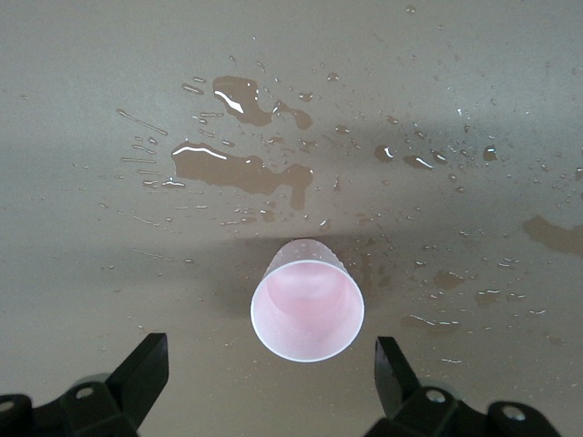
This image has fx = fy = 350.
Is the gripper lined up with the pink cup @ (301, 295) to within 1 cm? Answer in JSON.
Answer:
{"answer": false}
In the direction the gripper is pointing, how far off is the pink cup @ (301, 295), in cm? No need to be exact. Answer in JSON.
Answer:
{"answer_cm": 15}
